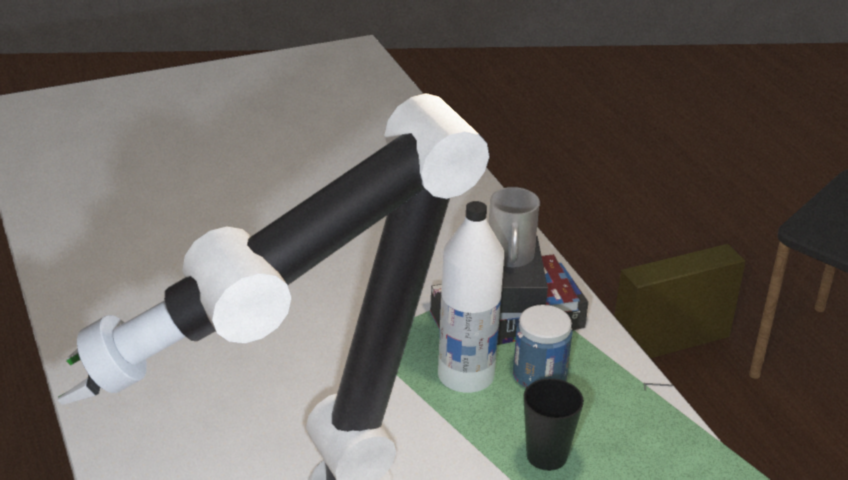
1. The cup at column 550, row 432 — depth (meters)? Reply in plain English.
It's 1.78 meters away.
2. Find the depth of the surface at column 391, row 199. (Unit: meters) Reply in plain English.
It's 1.45 meters away.
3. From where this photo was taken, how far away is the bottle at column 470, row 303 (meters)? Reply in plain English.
Maybe 1.86 meters.
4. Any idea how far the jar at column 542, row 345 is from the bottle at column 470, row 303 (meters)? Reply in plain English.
Best guess: 0.14 meters.
